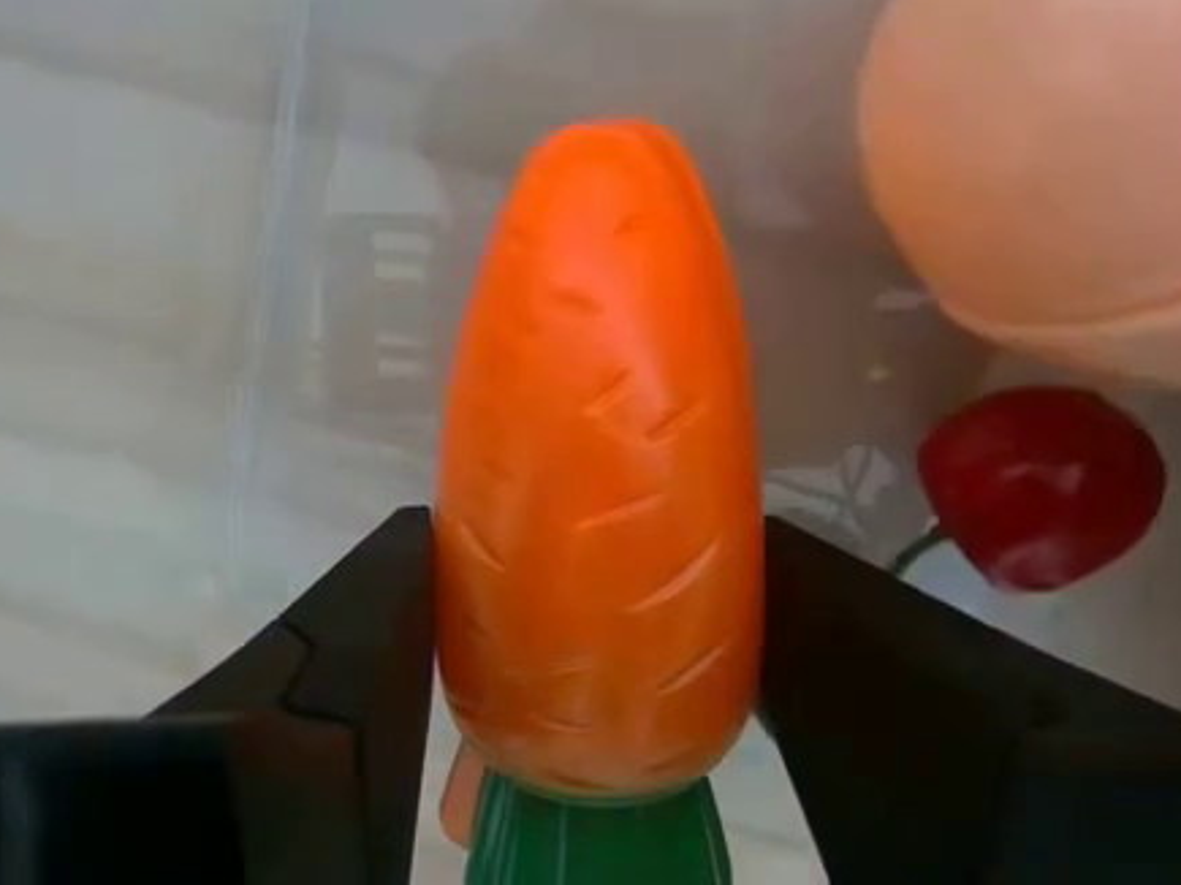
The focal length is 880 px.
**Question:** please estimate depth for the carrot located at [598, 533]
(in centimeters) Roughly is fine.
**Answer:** 9 cm

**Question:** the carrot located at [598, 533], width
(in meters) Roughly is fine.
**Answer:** 0.03 m

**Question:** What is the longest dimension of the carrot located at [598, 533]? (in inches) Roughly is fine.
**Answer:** 3 in

